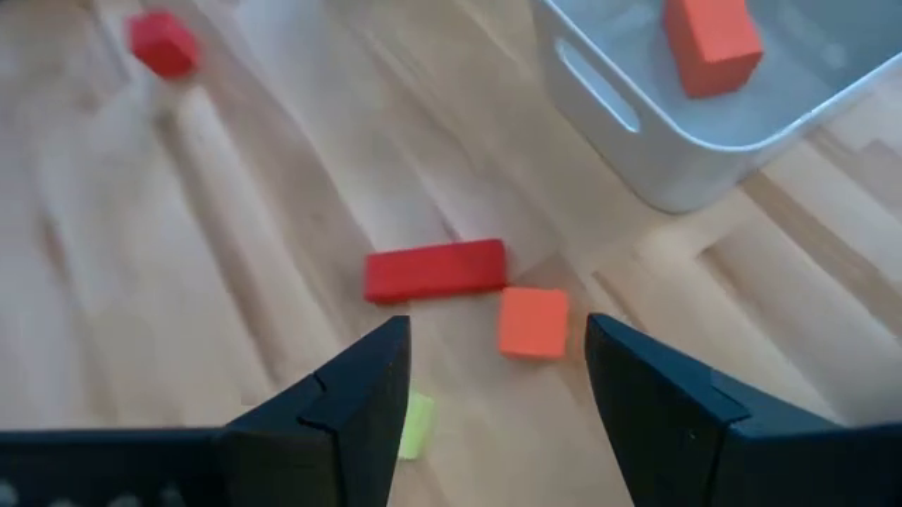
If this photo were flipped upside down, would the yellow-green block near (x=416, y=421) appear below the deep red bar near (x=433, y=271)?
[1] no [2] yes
[1]
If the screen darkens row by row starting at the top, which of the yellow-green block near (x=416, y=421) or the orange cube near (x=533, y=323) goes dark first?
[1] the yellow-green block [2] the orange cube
[2]
